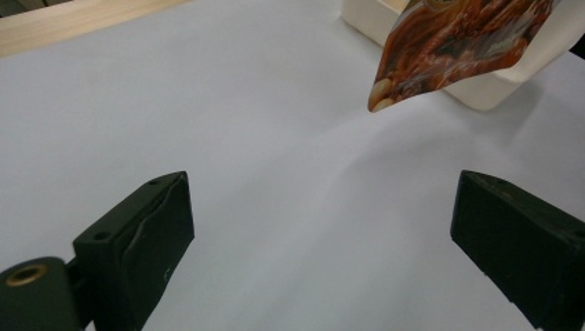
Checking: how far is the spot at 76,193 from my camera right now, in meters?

About 0.202 m

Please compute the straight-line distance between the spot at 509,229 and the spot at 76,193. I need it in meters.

About 0.238 m

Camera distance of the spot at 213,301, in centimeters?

About 18.0 cm

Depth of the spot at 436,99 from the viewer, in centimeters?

About 31.5 cm

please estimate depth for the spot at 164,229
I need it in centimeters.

About 7.7 cm

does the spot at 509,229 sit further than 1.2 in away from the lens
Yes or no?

Yes

